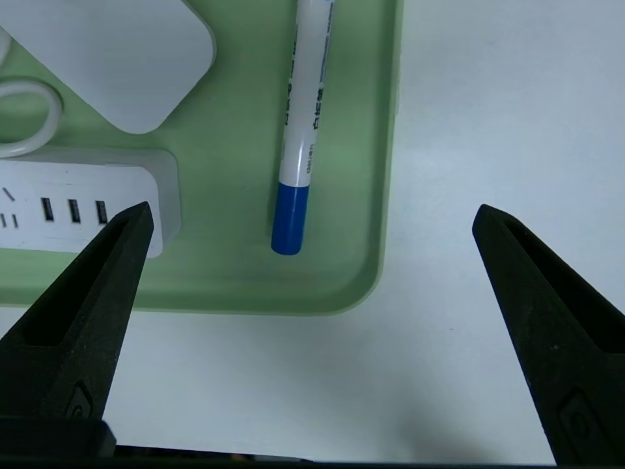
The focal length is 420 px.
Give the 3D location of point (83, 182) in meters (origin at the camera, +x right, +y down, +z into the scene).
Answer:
(-0.108, -0.025, 0.191)

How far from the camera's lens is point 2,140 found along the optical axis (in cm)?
21.4

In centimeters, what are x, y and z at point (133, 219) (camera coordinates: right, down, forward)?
(-4.6, -0.4, 10.4)

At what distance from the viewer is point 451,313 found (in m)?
0.26

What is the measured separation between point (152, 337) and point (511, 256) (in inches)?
9.35

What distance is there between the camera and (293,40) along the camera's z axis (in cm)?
19.3

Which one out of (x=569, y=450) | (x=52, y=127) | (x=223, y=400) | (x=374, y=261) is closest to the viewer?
(x=569, y=450)

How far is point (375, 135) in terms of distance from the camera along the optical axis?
0.21m

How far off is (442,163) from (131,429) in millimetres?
292

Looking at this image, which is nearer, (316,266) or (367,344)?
(316,266)

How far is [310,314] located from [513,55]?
0.16 m

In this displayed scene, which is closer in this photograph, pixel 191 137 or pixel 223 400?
pixel 191 137

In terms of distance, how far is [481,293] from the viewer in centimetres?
25.1

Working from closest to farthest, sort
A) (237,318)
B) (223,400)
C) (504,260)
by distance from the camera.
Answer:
1. (504,260)
2. (237,318)
3. (223,400)

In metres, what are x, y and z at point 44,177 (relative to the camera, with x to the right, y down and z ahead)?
(-0.128, -0.027, 0.190)

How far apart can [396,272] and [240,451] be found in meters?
0.19

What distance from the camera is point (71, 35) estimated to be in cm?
17.0

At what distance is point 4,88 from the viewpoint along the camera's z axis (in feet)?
0.64

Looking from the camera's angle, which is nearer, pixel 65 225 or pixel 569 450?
pixel 569 450

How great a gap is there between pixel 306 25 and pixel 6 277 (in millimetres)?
237

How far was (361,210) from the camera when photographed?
228 millimetres

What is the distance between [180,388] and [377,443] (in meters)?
0.15

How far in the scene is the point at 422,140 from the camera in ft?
0.70
